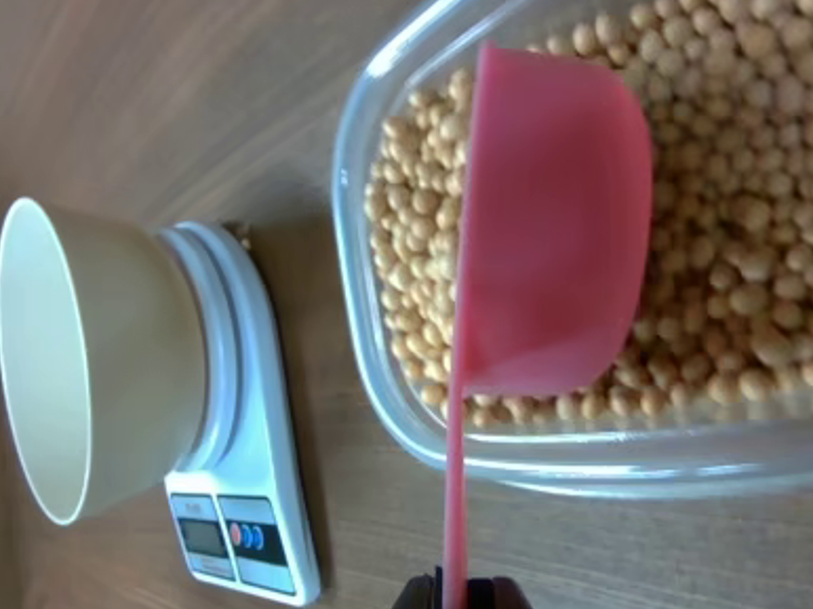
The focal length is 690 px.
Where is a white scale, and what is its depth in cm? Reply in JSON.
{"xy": [234, 496], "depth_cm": 38.3}
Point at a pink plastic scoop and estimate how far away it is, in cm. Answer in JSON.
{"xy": [559, 188], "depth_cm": 12.0}
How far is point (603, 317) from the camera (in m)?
0.127
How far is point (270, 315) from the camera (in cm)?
36.2
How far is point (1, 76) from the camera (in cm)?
68.5
